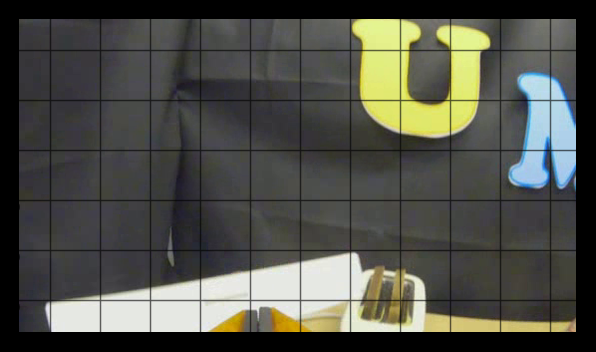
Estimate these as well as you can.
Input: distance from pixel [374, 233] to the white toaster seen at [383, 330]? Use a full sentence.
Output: The white toaster seen at [383, 330] lies at a distance from pixel [374, 233] of about 45.0 cm.
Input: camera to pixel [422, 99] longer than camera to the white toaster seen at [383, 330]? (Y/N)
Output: Y
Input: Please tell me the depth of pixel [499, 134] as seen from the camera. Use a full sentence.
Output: Pixel [499, 134] lies at roughly 71.1 cm from the camera.
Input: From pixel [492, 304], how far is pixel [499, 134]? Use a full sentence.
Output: The distance separating pixel [492, 304] and pixel [499, 134] is roughly 56.6 cm.
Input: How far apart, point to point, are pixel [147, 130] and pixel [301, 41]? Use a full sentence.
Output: A straight line from pixel [147, 130] to pixel [301, 41] would be 52.7 cm long.
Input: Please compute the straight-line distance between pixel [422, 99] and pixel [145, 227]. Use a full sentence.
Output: distance from pixel [422, 99] to pixel [145, 227] is roughly 89.1 cm
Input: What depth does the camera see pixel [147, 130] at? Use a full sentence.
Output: Pixel [147, 130] lies at roughly 83.1 cm from the camera.
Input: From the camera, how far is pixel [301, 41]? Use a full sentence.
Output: The z-distance from the camera to pixel [301, 41] is 82.1 cm.
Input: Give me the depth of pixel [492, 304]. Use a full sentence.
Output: By my estimate, pixel [492, 304] is 76.9 cm from the camera.
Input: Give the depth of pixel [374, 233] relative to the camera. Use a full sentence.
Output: Pixel [374, 233] appears at a camera distance of 86.5 cm.
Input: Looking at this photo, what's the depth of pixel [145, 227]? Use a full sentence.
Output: The estimated depth of pixel [145, 227] from the camera is 87.4 cm.
